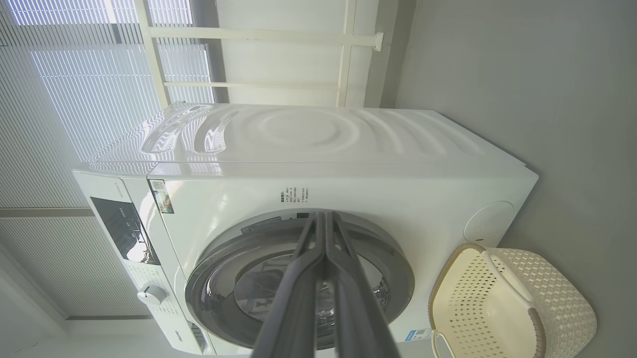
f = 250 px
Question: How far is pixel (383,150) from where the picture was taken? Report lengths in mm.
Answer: ~502 mm

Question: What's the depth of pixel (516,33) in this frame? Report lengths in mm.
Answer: ~498 mm

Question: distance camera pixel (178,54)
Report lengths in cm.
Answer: ~100.8 cm

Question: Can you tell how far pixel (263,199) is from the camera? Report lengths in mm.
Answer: ~412 mm

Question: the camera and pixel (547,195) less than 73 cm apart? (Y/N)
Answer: Y

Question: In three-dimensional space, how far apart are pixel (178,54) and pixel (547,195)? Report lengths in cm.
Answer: ~130.9 cm

